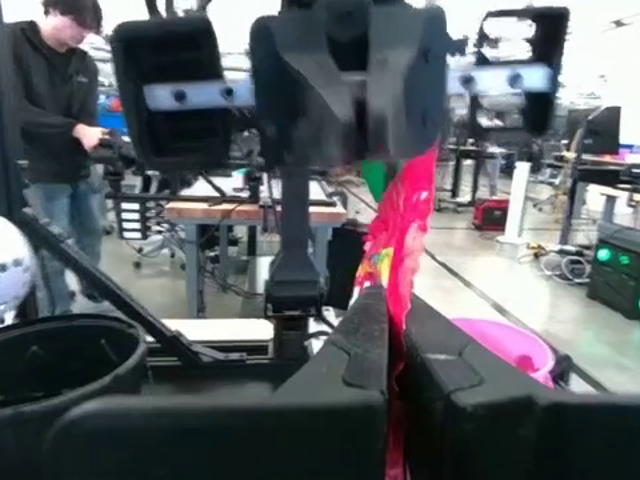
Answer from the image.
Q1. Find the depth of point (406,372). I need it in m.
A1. 0.080 metres.

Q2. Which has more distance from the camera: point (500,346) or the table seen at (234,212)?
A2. The table seen at (234,212).

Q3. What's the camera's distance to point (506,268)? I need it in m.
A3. 4.026 metres.

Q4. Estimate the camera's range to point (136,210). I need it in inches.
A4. 88.7 inches.

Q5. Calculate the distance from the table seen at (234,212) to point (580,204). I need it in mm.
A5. 3527 millimetres.

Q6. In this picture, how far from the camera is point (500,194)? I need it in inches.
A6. 222.7 inches.

